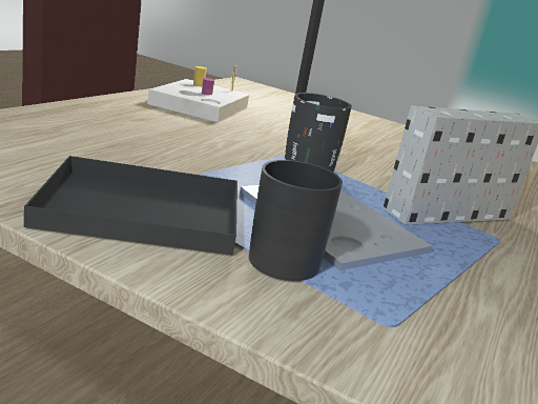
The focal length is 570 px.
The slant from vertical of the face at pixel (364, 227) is 90°.
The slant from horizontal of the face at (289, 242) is 88°.
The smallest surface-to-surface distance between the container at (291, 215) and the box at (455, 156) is 6.9 in.
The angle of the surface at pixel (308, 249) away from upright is 2°.
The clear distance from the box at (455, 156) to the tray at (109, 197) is 7.8 in.
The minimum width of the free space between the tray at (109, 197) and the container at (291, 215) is 0.6 in.
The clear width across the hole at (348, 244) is 1.4 in.
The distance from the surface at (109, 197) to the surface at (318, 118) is 11.8 in.
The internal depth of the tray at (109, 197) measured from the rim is 0.8 in.
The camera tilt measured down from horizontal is 22°.
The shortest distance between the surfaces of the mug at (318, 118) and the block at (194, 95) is 7.4 in.
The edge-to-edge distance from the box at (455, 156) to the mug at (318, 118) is 3.9 in.
